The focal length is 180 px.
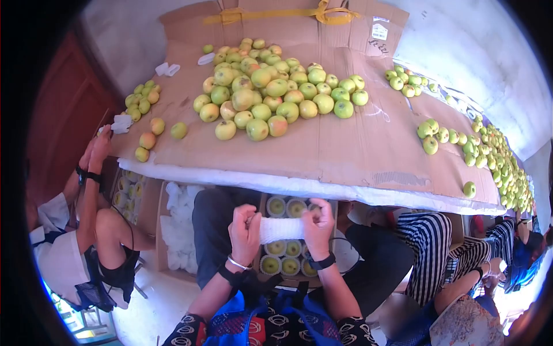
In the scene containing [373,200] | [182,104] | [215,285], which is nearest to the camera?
[215,285]

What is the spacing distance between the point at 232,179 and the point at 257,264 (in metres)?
0.352

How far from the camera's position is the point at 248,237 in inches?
12.50

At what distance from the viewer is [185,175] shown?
44.4 centimetres

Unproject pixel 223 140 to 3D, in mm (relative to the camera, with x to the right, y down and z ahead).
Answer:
(-202, -110, 479)

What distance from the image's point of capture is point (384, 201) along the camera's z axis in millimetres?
444

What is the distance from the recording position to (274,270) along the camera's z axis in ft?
1.944

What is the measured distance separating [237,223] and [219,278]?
0.441ft

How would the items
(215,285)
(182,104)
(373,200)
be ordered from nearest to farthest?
1. (215,285)
2. (373,200)
3. (182,104)

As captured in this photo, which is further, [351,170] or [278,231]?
[351,170]

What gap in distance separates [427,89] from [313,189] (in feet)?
3.056

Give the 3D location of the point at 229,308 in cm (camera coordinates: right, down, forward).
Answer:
(-12.4, 25.5, 26.1)

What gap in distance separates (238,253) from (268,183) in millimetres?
197

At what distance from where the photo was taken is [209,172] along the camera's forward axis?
17.64 inches

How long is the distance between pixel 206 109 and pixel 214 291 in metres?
0.493

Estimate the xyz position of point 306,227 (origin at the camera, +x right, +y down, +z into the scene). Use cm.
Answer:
(2.7, 10.2, 36.3)

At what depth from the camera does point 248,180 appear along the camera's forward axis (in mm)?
450

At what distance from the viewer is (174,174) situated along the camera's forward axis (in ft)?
1.453

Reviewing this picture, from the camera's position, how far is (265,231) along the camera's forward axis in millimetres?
344

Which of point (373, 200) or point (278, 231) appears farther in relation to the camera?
point (373, 200)

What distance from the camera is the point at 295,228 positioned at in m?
0.366

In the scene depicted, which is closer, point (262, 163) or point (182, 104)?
point (262, 163)

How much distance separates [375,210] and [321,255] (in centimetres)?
59.4
